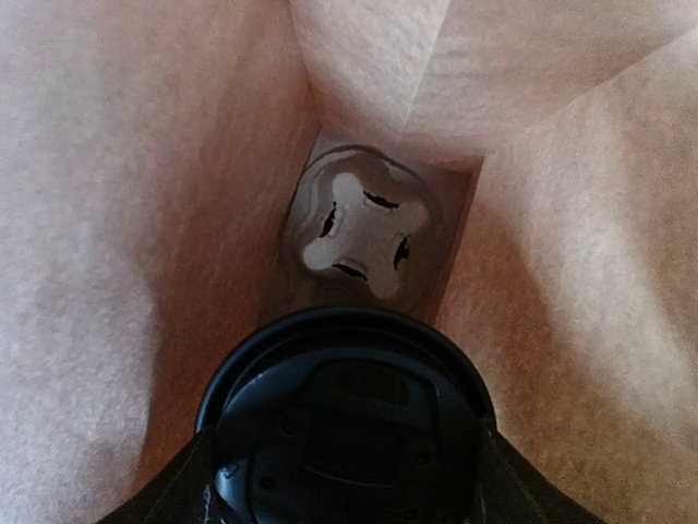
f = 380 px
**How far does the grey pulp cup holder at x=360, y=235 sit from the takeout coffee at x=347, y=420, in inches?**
Approximately 5.8 in

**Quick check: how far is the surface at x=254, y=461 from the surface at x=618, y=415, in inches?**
Approximately 3.6 in

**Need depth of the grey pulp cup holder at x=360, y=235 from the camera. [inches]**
Approximately 8.6 in

